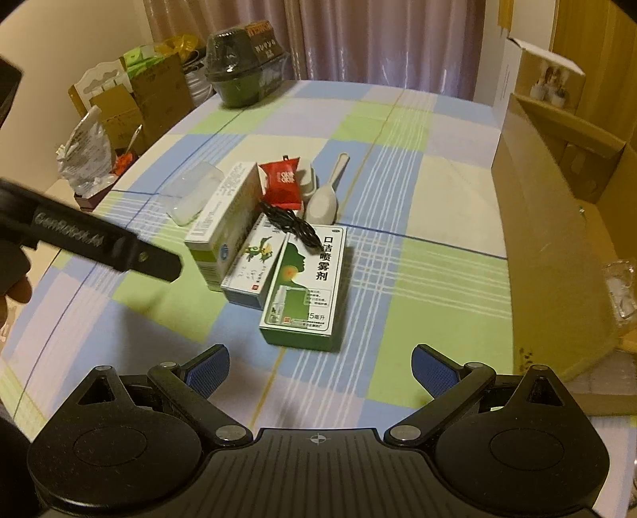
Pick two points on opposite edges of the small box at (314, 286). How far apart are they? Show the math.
Actual size ~ 5.5 cm
Edges: (272, 281), (338, 289)
Size in the image = sqrt((338 - 272)**2 + (289 - 281)**2) = 66 px
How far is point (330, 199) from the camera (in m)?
0.322
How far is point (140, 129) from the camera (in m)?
0.937
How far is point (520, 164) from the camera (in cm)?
24.0
